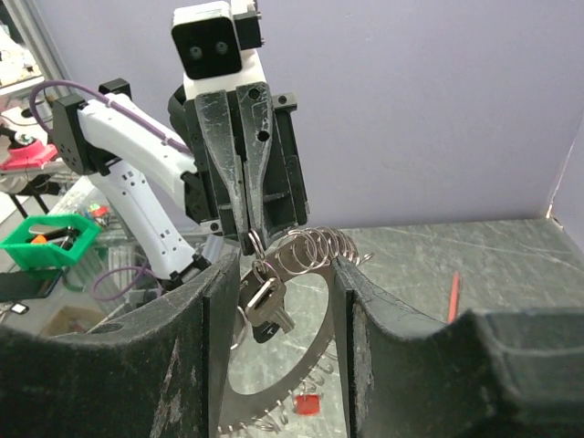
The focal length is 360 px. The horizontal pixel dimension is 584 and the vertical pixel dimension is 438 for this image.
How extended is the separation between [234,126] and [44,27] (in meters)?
0.650

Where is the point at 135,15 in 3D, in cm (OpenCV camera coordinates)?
(-29.4, -36.2, 63.8)

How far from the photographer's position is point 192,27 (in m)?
0.229

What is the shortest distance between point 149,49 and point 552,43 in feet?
2.425

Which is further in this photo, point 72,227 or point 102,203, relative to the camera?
point 102,203

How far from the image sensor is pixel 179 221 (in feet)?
3.042

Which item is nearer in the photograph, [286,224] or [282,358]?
[286,224]

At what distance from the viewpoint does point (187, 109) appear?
250 millimetres

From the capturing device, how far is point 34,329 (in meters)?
0.717

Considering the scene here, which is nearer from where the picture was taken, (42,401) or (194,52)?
(42,401)

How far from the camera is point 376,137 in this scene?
0.759 meters

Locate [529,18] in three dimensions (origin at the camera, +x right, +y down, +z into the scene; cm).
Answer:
(40.0, -34.3, 61.5)

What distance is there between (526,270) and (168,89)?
2.623 feet

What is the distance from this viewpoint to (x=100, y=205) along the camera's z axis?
99.4 cm

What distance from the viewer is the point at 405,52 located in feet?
2.153

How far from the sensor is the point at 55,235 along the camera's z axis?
0.865 meters

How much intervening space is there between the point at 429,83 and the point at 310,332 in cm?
52.0

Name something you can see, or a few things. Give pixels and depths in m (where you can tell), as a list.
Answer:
- keyring (326, 338)
- red tag (307, 403)
- silver key (263, 304)
- red pen (453, 294): 0.671 m
